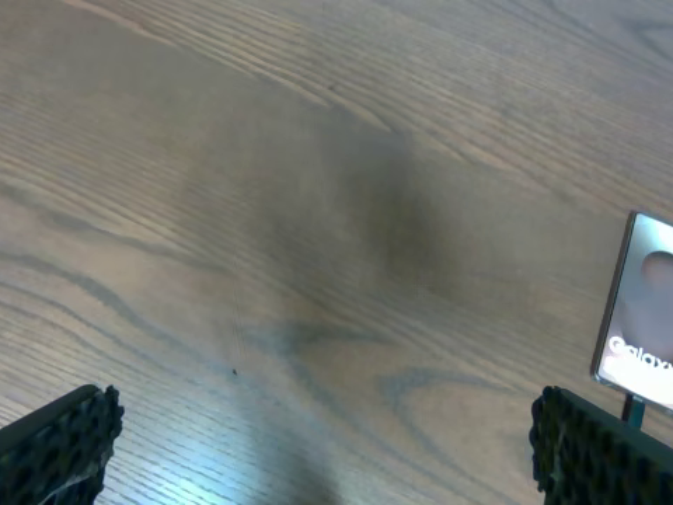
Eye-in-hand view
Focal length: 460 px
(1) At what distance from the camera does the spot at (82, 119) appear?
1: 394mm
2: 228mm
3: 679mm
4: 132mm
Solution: 1
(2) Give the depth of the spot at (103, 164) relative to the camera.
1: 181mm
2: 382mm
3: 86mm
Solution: 2
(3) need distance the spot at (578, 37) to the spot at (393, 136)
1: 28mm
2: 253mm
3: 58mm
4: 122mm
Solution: 2
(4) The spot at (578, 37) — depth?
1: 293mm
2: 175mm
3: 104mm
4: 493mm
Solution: 4
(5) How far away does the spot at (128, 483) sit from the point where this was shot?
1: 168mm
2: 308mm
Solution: 2
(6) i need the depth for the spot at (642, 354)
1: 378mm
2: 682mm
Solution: 1
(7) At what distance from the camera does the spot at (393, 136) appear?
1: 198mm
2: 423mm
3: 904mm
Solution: 2
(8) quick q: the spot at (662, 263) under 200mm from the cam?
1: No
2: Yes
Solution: 1
